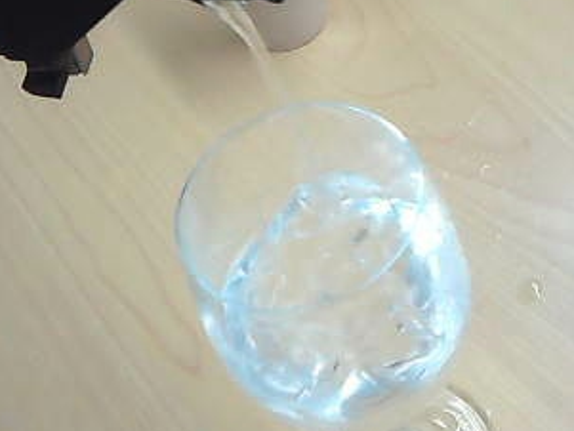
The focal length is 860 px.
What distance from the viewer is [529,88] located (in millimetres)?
475

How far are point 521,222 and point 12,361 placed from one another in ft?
0.88

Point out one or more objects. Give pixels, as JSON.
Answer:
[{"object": "goblet", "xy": [319, 279]}]

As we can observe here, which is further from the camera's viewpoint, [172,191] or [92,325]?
[172,191]

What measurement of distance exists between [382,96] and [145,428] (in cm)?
22.3

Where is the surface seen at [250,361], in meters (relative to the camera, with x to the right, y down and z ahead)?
(-0.009, 0.039, 0.234)

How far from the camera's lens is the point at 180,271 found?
0.47 metres

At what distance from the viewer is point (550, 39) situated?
1.611ft

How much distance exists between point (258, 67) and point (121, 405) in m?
0.22

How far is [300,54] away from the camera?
21.13 inches

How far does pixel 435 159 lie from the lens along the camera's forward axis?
0.46m

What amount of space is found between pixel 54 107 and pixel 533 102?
0.30 meters

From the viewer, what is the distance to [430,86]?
19.47 inches

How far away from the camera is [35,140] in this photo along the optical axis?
55.1 centimetres

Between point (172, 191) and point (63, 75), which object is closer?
point (63, 75)

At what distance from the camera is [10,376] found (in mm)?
456

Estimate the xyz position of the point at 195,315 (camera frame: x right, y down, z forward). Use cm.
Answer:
(-4.6, 5.1, 44.9)

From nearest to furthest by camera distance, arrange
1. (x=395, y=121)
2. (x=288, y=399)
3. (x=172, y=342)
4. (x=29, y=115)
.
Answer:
(x=288, y=399)
(x=172, y=342)
(x=395, y=121)
(x=29, y=115)
